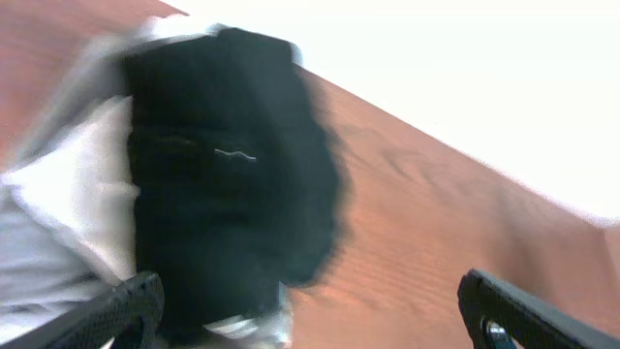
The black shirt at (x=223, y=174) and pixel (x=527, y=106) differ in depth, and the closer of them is the black shirt at (x=223, y=174).
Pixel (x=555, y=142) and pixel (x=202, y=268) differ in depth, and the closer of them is pixel (x=202, y=268).
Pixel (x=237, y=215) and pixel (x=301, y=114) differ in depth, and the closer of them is pixel (x=237, y=215).
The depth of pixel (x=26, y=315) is 22.6 cm.
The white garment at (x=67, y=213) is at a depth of 22.0 cm.
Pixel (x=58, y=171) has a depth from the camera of 22.8 cm.
